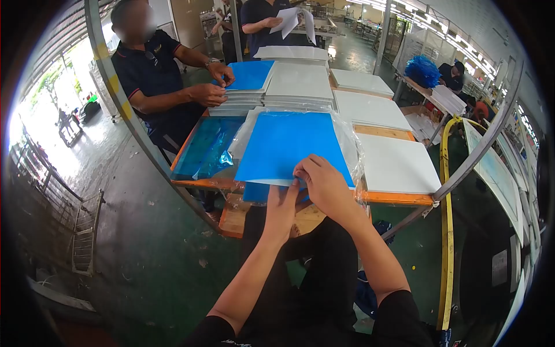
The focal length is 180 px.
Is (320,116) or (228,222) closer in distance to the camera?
(320,116)

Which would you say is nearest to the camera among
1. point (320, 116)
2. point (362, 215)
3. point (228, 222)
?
point (362, 215)

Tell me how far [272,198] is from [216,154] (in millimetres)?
334

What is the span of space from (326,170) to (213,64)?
603 millimetres

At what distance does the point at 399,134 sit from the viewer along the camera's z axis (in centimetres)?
62.9

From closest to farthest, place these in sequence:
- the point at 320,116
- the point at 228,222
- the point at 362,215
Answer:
the point at 362,215 → the point at 320,116 → the point at 228,222

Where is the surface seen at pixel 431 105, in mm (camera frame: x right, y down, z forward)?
(2539, -1229, 1962)

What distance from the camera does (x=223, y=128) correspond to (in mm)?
659

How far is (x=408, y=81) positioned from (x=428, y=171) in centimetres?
148.0

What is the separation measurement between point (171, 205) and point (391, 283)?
1.55 metres

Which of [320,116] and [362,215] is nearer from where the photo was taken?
[362,215]

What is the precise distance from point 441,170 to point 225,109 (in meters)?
1.06

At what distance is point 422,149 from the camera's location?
1.856ft

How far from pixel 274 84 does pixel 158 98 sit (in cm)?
95.9

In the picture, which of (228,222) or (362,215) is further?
(228,222)

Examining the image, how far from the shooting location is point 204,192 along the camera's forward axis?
974 millimetres

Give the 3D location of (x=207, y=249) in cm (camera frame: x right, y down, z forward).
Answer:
(-50.1, 48.4, 107.6)

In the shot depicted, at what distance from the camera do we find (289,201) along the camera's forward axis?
322 millimetres

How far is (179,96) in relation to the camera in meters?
0.53

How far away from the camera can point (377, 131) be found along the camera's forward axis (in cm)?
63.9

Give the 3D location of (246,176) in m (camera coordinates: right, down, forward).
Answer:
(-0.068, -0.005, 0.350)

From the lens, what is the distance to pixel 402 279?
268 mm

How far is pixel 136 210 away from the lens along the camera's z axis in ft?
3.93
